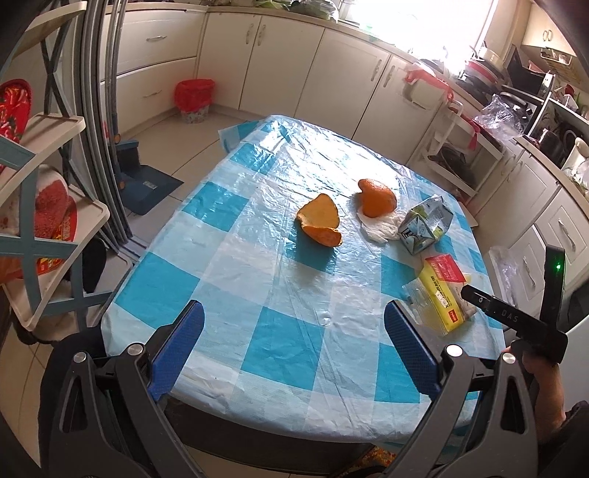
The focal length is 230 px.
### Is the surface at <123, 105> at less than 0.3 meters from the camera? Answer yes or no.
No.

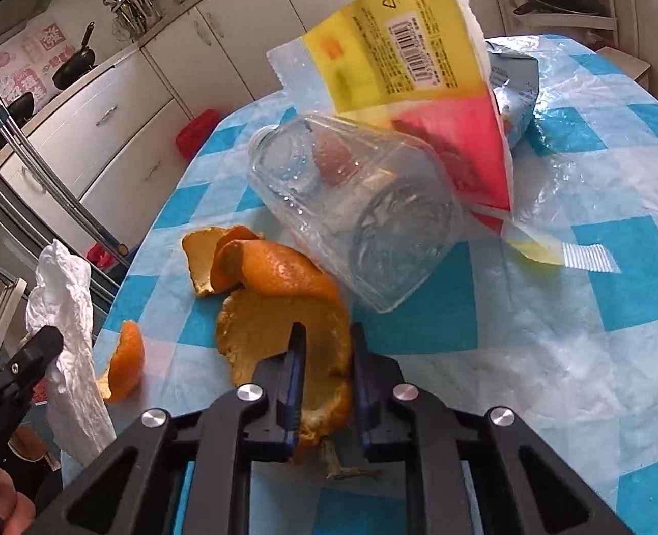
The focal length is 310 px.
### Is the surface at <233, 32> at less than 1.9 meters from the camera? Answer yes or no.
Yes.

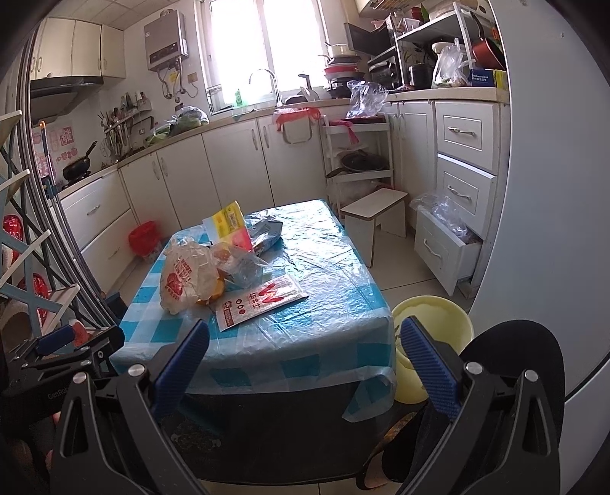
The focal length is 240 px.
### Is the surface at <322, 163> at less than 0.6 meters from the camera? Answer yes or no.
No.

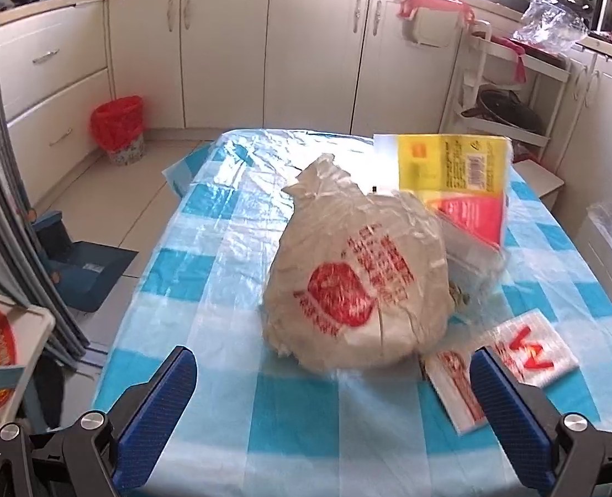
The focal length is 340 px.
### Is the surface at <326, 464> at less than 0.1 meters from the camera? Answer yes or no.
No.

